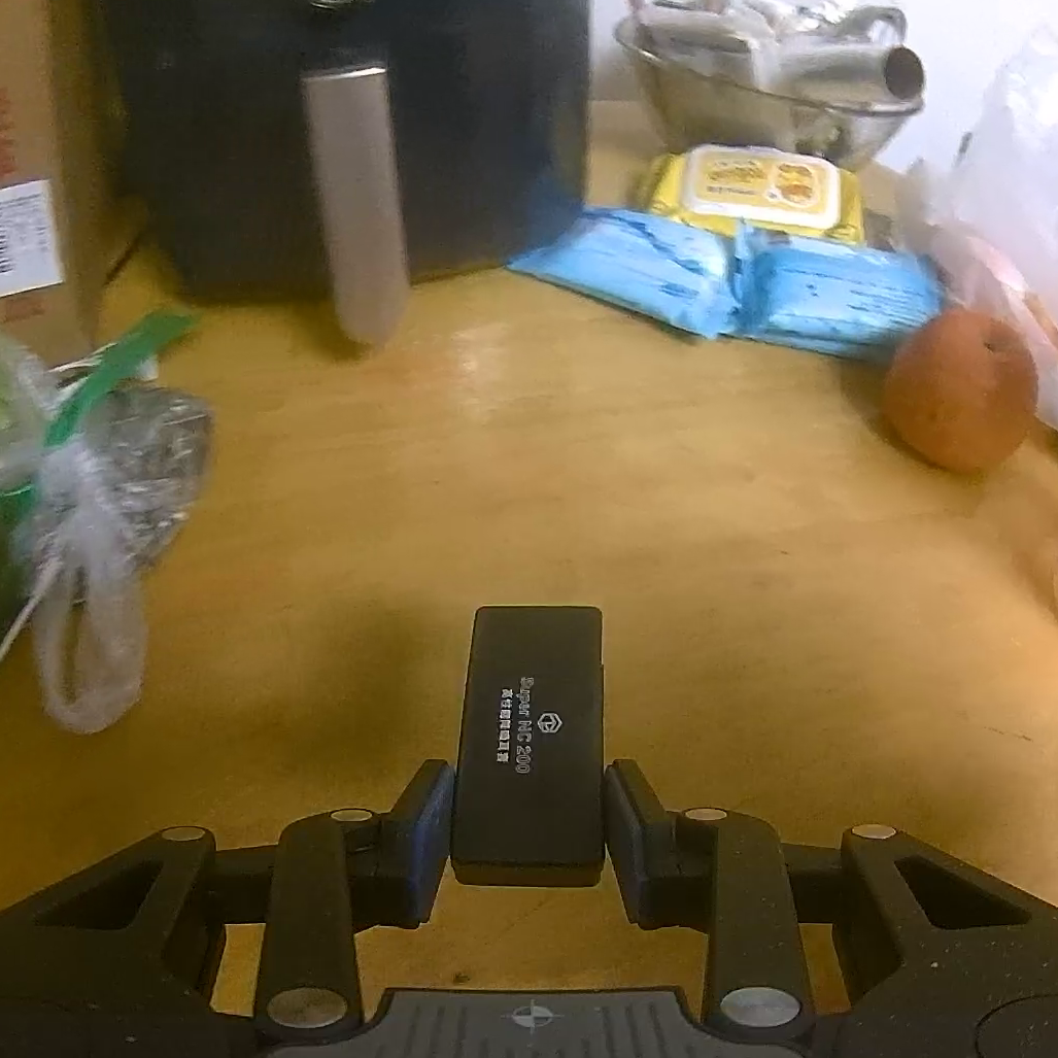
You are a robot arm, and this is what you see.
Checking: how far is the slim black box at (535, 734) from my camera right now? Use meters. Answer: 0.145 meters.
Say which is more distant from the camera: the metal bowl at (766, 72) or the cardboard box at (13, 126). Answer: The metal bowl.
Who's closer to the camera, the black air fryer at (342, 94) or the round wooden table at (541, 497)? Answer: The black air fryer.
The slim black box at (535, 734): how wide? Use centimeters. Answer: 2.7 centimeters.
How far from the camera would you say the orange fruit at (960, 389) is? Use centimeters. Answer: 29.6 centimeters.
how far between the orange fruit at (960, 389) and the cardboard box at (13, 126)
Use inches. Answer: 17.5 inches.
